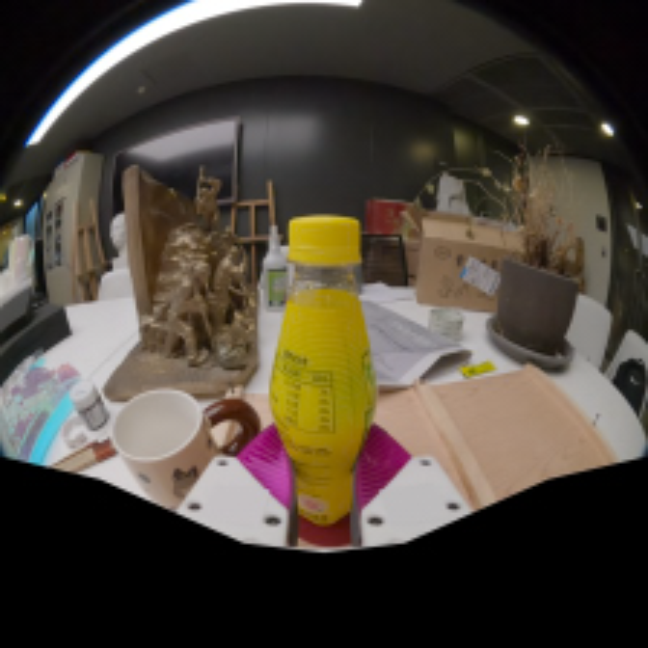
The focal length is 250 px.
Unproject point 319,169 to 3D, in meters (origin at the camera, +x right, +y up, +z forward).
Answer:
(-0.044, 1.405, 2.004)

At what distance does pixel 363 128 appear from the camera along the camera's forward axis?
188.0 centimetres

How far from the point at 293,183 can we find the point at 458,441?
7.586 ft

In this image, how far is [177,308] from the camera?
0.348 meters

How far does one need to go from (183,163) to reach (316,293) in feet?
8.462

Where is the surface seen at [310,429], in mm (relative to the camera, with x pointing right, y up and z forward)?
(-6, -44, 97)

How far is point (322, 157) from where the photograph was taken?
1.964 metres

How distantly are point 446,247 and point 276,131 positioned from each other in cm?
209.1

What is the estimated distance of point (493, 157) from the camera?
2.100m

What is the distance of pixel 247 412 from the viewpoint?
208 millimetres

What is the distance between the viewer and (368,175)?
206.7cm

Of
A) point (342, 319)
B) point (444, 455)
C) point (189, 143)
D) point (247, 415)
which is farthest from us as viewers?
point (189, 143)

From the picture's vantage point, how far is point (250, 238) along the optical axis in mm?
2095

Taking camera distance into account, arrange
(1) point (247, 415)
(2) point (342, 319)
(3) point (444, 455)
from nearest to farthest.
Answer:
(2) point (342, 319) < (1) point (247, 415) < (3) point (444, 455)

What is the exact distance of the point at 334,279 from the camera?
0.294ft

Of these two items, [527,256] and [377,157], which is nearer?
[527,256]

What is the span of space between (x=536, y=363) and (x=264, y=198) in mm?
2284

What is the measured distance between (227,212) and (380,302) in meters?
1.918

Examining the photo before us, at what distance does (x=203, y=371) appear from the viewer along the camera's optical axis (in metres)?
0.347

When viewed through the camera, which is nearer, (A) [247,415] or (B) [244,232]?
(A) [247,415]

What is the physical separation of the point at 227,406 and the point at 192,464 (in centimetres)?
6.7

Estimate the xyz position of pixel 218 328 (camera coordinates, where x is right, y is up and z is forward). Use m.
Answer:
(-0.199, -0.010, 0.446)

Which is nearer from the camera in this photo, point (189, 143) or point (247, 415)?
point (247, 415)
